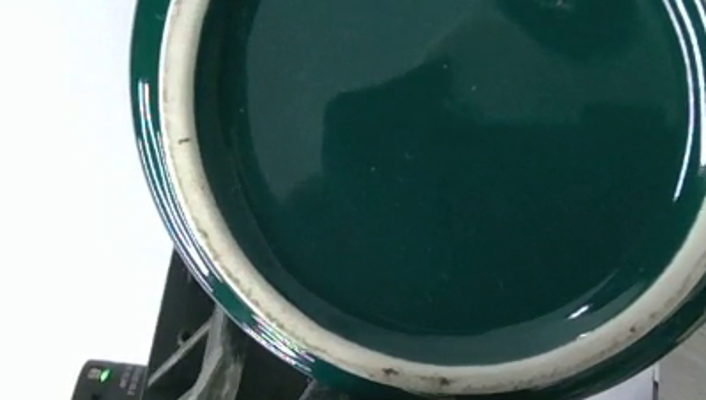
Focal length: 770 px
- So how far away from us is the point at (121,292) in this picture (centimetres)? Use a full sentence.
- The range from the camera to the point at (121,292) is 67.8 cm.
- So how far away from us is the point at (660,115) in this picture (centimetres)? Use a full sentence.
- The range from the camera to the point at (660,115) is 9.1 cm.
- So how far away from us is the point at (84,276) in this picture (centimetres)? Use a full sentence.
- The range from the camera to the point at (84,276) is 67.5 cm.
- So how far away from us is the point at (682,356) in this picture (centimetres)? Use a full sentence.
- The range from the camera to the point at (682,356) is 58.6 cm.
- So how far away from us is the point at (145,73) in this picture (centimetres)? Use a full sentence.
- The range from the camera to the point at (145,73) is 9.6 cm.
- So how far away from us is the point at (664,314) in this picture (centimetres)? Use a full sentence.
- The range from the camera to the point at (664,314) is 9.1 cm.
